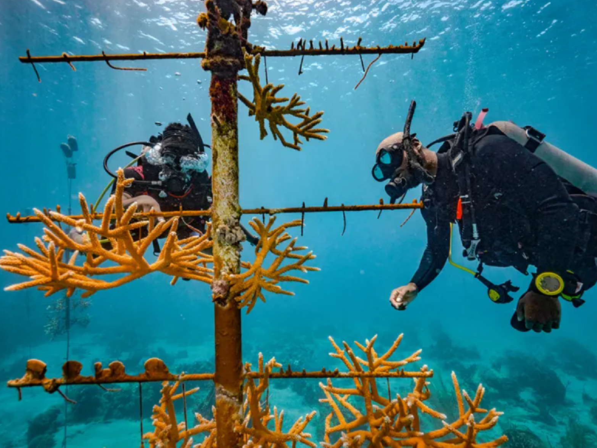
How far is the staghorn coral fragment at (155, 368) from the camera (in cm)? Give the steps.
Opposite edges: (144, 374), (170, 374)
Real size ~ 16.7 cm
Size in the image = 170 - 144 = 26 px
Focal length ~ 300 px
Distance = focal length * real size / size in the image = 300 * 16.7 / 26 = 192.7 cm
